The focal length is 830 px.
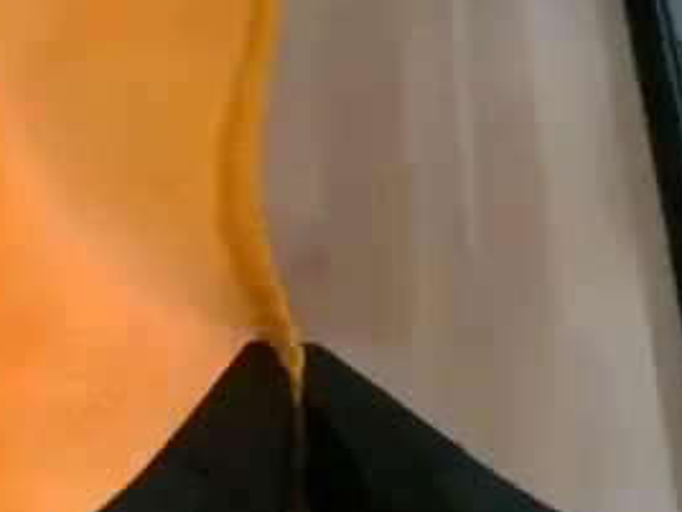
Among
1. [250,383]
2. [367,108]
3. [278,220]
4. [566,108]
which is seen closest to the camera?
[250,383]

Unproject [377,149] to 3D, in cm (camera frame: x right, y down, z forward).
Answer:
(1.5, -4.9, 38.8)

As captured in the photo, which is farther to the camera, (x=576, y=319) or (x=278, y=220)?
(x=576, y=319)

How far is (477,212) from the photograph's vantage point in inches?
16.35

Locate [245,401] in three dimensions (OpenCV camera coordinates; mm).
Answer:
(-10, 15, 84)

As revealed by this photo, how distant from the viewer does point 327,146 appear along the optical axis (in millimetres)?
369

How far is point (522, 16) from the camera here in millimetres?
498

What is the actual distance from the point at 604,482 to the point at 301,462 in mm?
347

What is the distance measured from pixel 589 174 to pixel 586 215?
0.092 ft

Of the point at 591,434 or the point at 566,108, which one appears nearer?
the point at 591,434

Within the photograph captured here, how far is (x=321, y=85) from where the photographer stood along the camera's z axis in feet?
1.244

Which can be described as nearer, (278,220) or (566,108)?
(278,220)

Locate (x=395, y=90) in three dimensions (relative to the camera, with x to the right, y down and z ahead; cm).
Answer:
(2.5, -8.0, 40.9)

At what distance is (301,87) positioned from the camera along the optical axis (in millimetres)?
371

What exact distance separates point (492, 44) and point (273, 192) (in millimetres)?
192

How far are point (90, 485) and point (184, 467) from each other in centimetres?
16.9

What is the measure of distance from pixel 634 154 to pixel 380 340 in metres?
0.248

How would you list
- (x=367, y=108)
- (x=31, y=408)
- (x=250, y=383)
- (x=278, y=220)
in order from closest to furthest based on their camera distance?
(x=250, y=383)
(x=31, y=408)
(x=278, y=220)
(x=367, y=108)

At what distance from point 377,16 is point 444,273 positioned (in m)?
0.133

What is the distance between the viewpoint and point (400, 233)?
379mm

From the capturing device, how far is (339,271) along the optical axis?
349mm

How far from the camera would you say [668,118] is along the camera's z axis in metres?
0.542

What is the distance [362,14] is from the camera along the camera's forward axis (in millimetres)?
413
